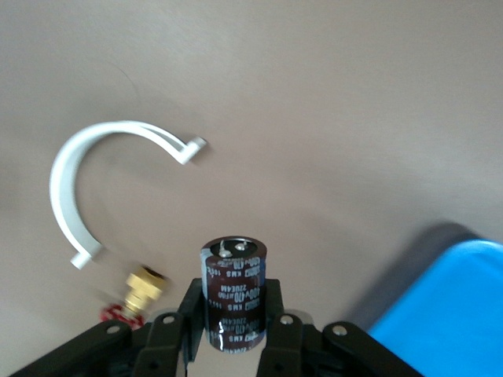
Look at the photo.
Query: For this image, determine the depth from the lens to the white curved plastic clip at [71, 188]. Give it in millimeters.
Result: roughly 330 mm
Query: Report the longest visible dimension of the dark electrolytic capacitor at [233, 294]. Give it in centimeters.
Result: roughly 5.2 cm
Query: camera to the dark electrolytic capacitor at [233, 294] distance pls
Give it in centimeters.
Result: roughly 13.0 cm
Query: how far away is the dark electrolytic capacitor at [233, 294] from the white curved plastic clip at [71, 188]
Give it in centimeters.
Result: roughly 28.0 cm
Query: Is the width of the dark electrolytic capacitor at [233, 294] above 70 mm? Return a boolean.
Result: false
